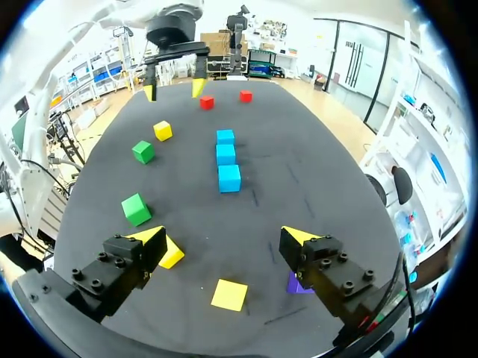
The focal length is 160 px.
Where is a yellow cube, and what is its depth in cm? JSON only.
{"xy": [229, 294], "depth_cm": 12.0}
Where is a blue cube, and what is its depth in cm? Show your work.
Location: (229, 174)
Edges: (229, 166), (230, 192)
Size in the image = √((230 - 229)² + (192 - 166)²) = 26 px
True size ≈ 3.9 cm
Distance = focal length · true size / size in the image = 160 · 3.9 / 26 = 24.0 cm
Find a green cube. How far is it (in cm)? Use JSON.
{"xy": [137, 212], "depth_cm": 17.9}
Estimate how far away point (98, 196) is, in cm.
21.7
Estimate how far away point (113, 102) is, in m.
2.527
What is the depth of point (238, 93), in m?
0.523
